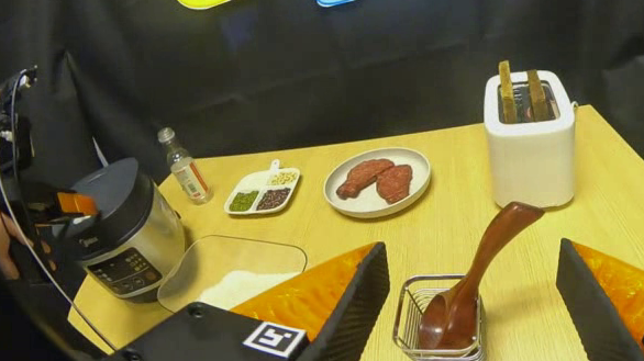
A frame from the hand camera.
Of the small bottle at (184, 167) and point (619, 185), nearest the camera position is point (619, 185).
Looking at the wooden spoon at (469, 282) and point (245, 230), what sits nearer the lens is the wooden spoon at (469, 282).
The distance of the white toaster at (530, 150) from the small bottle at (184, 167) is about 71.6 centimetres.
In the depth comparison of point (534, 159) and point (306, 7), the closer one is point (534, 159).
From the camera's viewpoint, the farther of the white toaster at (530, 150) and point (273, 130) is point (273, 130).
